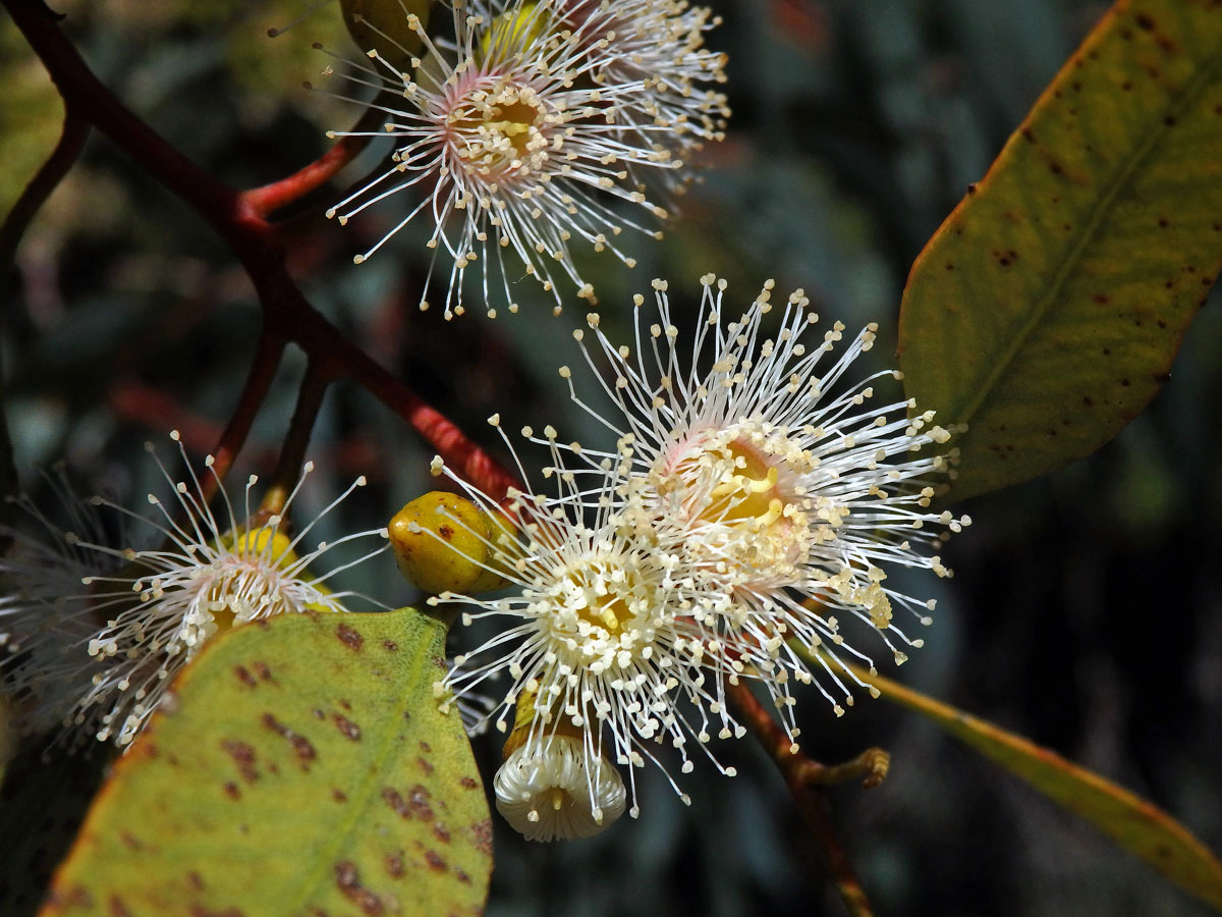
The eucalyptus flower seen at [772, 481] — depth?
Roughly 4.3 inches.
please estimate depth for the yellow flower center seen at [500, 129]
Roughly 4.5 inches.
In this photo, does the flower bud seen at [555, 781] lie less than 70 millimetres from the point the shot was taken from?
No.
